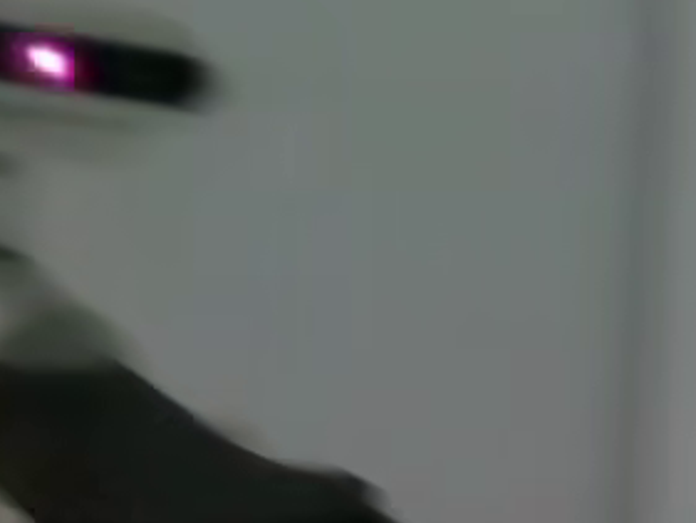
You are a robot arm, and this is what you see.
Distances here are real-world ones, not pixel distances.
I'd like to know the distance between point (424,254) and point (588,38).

15.8 centimetres

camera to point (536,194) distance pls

87.3 centimetres

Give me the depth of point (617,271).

89.7 centimetres

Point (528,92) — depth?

86.0 centimetres

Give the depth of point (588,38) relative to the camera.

86.3 centimetres

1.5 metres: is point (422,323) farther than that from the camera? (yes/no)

No

